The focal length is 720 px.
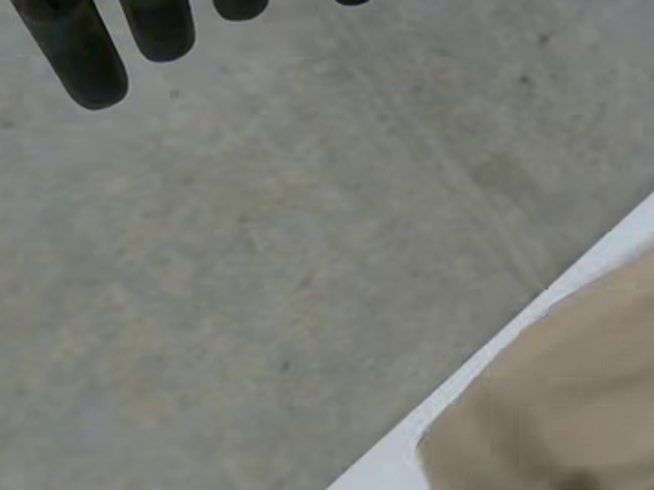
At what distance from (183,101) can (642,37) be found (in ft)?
1.311

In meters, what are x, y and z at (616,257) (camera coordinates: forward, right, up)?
(0.565, 0.235, -0.010)

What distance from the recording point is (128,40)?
0.546m

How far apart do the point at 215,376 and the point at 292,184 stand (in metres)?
0.163

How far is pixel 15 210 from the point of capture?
0.539 metres

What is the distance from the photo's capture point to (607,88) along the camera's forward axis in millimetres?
615

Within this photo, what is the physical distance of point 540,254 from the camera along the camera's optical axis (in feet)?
2.006

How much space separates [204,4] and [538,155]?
0.298m

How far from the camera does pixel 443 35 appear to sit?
58.8 centimetres

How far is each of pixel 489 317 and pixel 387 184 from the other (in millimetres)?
145

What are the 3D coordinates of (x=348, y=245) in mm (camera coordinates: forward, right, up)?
(582, 18, 0)

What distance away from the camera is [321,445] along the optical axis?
586 millimetres

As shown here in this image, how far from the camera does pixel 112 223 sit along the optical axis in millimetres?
550

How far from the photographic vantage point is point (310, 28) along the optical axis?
1.868ft

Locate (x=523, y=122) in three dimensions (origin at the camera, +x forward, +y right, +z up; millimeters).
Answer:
(603, 168, 104)

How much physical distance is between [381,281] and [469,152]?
0.131 meters

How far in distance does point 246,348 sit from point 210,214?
11.0cm

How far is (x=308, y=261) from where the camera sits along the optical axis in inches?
22.72
